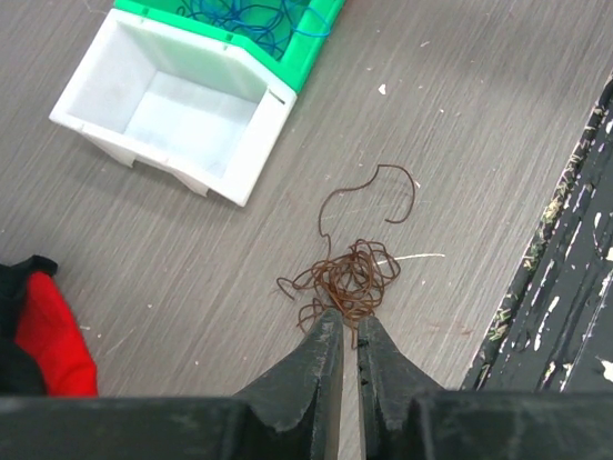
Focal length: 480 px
For a narrow frame that holds only half the photo, right or left, which half should go in so the white bin at <173, 99> is excluded? -> right
From the middle of the image, which direction, right or left, should a sideways sweep go so that it reaches the border having never met the white bin at <173, 99>? -> right
